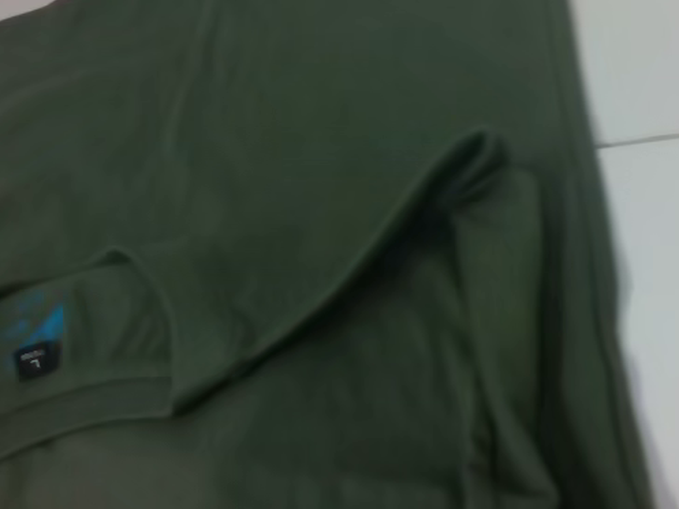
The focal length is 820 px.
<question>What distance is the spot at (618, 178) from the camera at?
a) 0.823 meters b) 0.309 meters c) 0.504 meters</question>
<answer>b</answer>
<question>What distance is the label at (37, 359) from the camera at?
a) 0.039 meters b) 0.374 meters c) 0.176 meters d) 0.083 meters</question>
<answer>b</answer>
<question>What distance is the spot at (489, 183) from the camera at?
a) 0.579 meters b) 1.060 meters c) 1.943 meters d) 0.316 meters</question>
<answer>d</answer>
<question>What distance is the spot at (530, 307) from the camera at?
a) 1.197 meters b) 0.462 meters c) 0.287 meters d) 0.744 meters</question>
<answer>c</answer>
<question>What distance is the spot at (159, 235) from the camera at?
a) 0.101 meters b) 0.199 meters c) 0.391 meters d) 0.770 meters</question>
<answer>c</answer>
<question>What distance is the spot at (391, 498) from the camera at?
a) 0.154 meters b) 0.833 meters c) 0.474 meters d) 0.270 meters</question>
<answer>d</answer>
